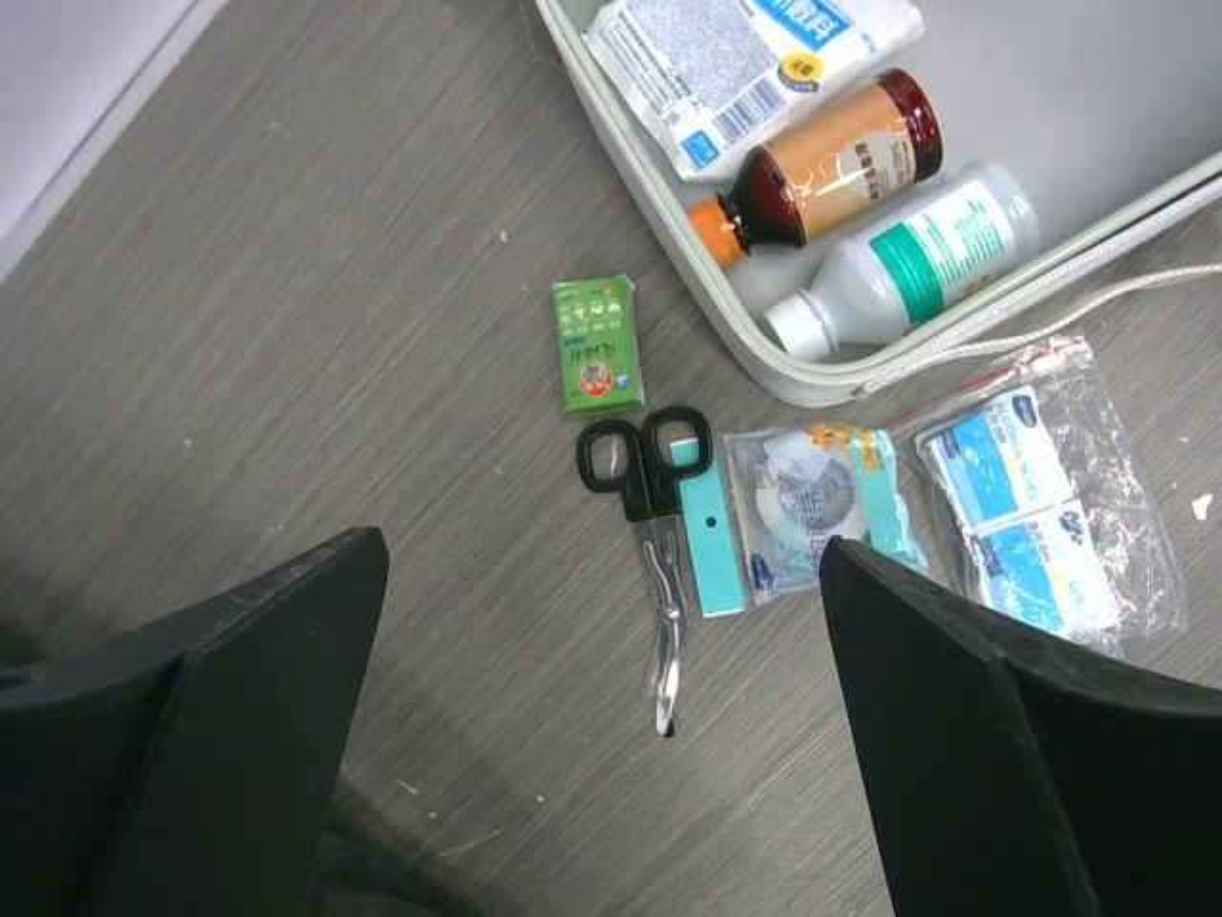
Question: How big is the small green packet at (600, 362) along its longest side?
Answer: 5.7 centimeters.

Question: I'm about to grab the small green packet at (600, 362). How wide is it?
Answer: 3.3 centimeters.

Question: I'm trying to figure out if the brown bottle at (871, 144) or the small green packet at (600, 362) is closer to the camera. Which?
Answer: The brown bottle.

Question: depth from camera for the white bottle at (969, 230)
Answer: 26.8 centimeters.

Question: what is distance of the scissors at (646, 486) to the camera
Answer: 33.9 centimeters.

